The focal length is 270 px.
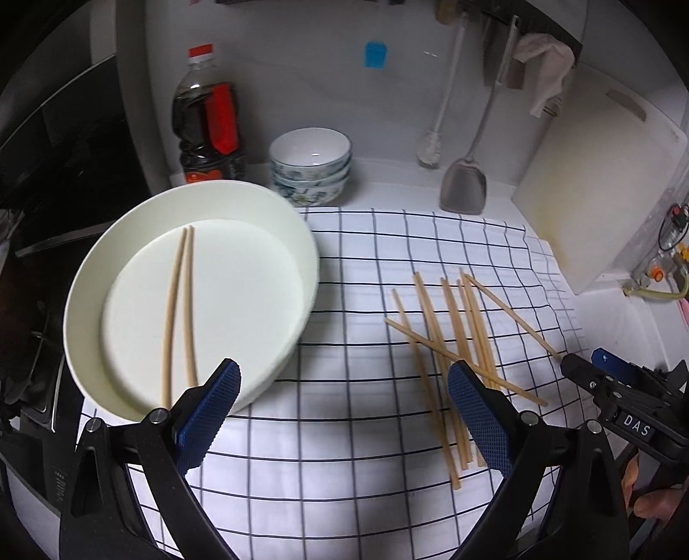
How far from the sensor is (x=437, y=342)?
0.925 ft

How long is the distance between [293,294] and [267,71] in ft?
1.096

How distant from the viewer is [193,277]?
27.2cm

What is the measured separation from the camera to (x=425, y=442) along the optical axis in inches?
8.61

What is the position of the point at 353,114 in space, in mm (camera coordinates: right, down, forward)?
(15, -282, 363)

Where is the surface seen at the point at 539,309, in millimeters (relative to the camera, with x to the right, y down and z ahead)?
(297, 33, 323)

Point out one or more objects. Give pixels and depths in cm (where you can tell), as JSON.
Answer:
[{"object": "hanging brush", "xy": [430, 146], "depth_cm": 40.1}, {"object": "dark sauce bottle", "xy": [206, 120], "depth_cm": 25.6}, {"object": "checked cloth", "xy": [353, 430], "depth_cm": 22.1}, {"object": "white cutting board", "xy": [603, 194]}, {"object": "wide cream bowl", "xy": [301, 241], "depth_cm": 26.8}, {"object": "metal spatula", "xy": [465, 189], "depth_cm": 38.8}]

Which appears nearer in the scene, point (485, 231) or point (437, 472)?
point (437, 472)

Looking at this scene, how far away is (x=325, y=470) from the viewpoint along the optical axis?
196 mm

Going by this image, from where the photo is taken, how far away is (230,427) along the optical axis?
0.207 m

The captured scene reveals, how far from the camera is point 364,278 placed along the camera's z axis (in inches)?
12.85

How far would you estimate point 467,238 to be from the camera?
38.1cm

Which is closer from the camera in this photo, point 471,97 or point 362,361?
point 362,361

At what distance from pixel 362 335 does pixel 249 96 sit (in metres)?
0.387

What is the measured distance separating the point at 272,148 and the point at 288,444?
1.187 ft

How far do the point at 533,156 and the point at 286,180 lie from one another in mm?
524

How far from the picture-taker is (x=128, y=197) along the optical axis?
0.314 meters

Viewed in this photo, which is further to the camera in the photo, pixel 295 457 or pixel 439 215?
pixel 439 215
